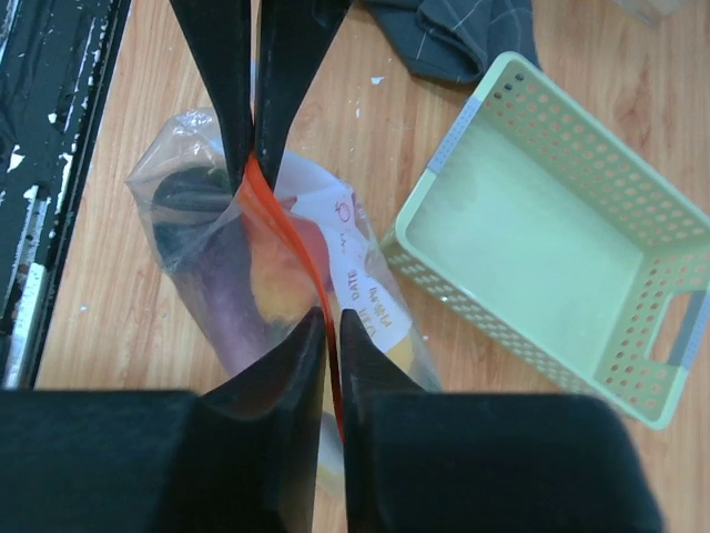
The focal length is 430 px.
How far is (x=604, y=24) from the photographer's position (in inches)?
20.67

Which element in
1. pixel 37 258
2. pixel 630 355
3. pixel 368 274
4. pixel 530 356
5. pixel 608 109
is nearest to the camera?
pixel 368 274

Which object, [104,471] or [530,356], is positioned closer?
[104,471]

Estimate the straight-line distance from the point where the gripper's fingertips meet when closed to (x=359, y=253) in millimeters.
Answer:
41

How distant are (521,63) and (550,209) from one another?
159mm

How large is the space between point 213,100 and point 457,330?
1.131 feet

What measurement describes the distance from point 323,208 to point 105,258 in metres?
0.245

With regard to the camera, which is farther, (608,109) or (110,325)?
(608,109)

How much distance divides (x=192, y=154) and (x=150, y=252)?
0.200 m

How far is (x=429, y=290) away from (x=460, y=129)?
14.0 centimetres

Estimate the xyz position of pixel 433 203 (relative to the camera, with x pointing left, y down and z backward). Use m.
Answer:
(-0.079, -0.058, -0.421)

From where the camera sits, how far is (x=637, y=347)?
1.392ft

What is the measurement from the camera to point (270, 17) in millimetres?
97

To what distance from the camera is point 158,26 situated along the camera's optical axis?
37.0 centimetres

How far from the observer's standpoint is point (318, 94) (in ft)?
1.327

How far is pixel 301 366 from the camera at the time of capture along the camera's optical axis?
0.093 metres

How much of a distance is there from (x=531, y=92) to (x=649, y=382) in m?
0.287

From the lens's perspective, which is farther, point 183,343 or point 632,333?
point 632,333

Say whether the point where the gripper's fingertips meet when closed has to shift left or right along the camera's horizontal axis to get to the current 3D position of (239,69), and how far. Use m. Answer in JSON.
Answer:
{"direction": "left", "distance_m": 0.022}

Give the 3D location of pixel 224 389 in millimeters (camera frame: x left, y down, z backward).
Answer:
(24, 23, -80)

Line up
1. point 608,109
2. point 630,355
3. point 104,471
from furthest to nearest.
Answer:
1. point 608,109
2. point 630,355
3. point 104,471

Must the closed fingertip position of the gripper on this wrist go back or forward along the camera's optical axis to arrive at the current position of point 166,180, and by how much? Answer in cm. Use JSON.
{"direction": "forward", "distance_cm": 2.7}

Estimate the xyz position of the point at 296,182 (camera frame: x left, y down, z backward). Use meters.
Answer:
(0.021, -0.032, -0.168)

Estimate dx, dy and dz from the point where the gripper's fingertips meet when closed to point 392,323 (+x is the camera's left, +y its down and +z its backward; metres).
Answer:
(-0.024, 0.006, -0.034)

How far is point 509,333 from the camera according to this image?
0.366 meters

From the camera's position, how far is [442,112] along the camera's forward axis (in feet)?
1.446

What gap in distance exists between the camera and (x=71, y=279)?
1.070 feet
